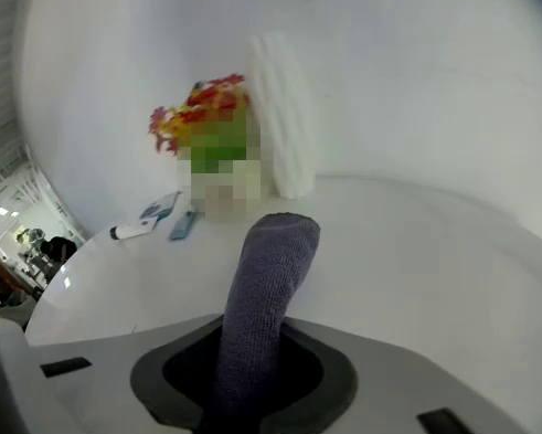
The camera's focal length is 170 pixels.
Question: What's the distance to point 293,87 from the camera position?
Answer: About 16 cm.

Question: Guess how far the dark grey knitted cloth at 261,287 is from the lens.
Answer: Its depth is about 8 cm.

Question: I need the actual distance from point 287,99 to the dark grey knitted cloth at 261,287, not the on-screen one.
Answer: Best guess: 19 cm.

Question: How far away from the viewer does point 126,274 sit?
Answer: About 20 cm from the camera.

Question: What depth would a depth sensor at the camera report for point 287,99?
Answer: The camera is 17 cm from point 287,99.

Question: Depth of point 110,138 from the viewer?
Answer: About 37 cm.

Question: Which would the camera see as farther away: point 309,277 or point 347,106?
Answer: I'd go with point 347,106.

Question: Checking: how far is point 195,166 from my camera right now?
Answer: I'd estimate 22 cm.

